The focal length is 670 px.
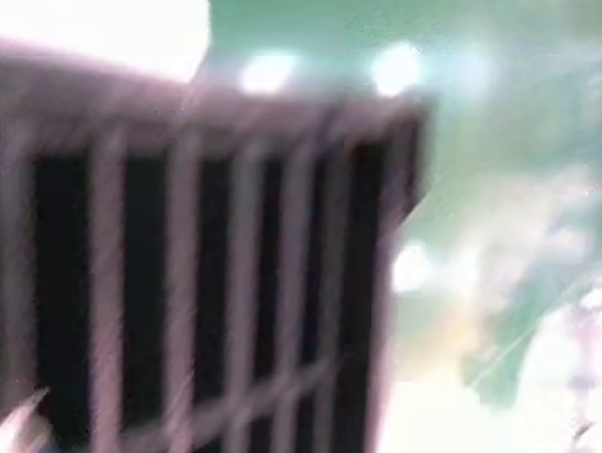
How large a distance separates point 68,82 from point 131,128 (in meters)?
0.04

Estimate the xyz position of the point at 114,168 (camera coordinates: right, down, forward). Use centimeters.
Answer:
(-7.3, -2.2, 26.7)

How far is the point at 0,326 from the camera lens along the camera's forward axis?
242 millimetres

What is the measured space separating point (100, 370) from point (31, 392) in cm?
2.9

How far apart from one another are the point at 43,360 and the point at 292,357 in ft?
0.46

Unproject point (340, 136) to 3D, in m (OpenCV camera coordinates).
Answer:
(0.022, -0.049, 0.369)

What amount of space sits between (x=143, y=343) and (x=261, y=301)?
72 millimetres

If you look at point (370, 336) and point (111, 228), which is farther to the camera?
point (370, 336)

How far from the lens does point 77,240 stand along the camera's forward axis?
10.55 inches

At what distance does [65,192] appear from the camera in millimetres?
264

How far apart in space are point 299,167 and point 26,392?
0.545 ft

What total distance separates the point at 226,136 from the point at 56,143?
3.08 inches

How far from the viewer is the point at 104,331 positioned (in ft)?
0.90

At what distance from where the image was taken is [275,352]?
14.06 inches

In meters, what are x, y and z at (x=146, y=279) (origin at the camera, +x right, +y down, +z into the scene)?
(-0.067, 0.023, 0.297)

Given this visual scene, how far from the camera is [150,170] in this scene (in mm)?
284

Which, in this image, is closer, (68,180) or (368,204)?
(68,180)

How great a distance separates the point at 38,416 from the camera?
0.28 metres

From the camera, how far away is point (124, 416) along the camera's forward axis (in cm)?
29.5

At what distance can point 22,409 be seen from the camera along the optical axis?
258 mm
